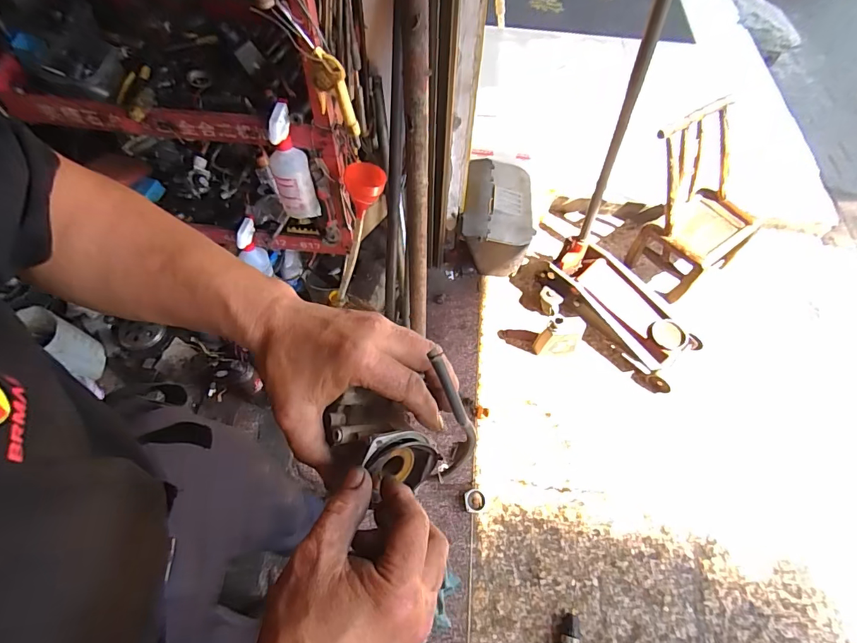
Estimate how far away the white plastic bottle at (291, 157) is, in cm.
84.2
